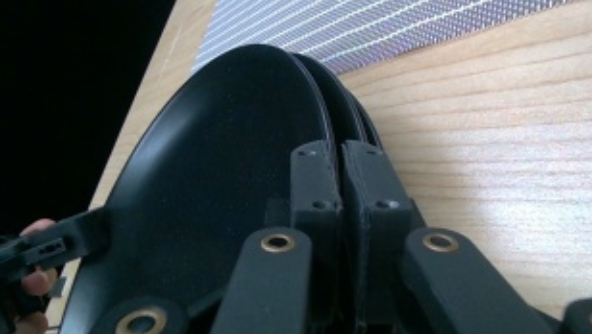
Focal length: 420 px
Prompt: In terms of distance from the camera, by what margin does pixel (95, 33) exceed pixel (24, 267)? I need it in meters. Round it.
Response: ~0.91 m

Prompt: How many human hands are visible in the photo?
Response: One

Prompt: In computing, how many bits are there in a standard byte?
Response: Eight bits

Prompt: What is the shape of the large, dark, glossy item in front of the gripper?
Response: It is round.

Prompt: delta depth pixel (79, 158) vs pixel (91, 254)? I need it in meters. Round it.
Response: ~0.90 m

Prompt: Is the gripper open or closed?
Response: Nearly closed

